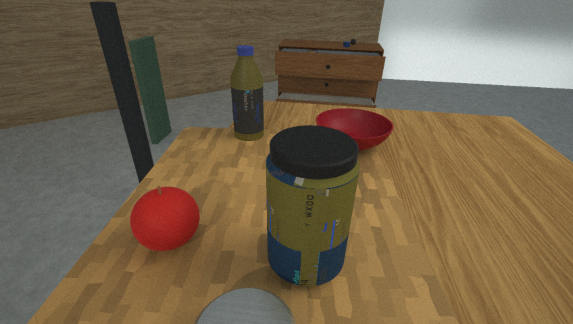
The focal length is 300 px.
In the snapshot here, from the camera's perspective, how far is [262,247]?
1.175 feet

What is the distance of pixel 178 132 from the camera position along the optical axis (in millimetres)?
2797

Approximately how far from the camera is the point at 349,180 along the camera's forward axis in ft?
0.831

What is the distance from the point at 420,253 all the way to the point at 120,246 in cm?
35.5

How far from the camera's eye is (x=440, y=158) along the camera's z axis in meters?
0.558

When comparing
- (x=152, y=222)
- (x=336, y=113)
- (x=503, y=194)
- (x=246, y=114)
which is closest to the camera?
(x=152, y=222)

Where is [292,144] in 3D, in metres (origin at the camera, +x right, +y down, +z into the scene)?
(0.005, -0.016, 0.267)

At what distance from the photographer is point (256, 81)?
547 mm

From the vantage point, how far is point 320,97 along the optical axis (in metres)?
2.409

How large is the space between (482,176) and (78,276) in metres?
0.590

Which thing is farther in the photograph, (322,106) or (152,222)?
(322,106)

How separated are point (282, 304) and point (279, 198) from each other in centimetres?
9.0

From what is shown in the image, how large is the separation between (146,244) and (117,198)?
1864 millimetres

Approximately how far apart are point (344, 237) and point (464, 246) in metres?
0.182

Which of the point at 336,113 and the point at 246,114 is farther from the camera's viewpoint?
the point at 336,113

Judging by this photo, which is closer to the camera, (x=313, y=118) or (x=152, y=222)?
(x=152, y=222)

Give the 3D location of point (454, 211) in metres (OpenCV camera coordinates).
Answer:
(0.238, 0.070, 0.425)

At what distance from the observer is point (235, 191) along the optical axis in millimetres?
454

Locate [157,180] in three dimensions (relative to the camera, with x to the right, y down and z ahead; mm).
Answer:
(-205, 29, 474)

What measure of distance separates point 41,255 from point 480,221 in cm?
191.1

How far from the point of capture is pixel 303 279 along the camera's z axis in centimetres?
30.1

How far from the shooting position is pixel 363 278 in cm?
32.3

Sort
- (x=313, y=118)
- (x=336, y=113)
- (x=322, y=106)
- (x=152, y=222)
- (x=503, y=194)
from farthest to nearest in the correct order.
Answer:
(x=322, y=106) > (x=313, y=118) > (x=336, y=113) > (x=503, y=194) > (x=152, y=222)
